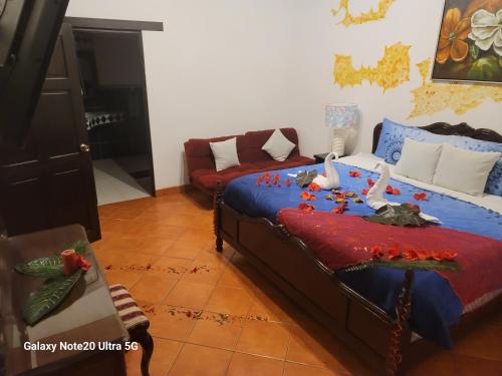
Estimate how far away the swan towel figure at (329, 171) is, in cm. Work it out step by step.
Edges: (328, 153), (328, 190)
Real size: about 28.6 cm
Size in pixels = 190 - 153 = 37 px
Focal length: about 360 px
Distance = focal length * real size / size in pixels = 360 * 28.6 / 37 = 278.3 cm
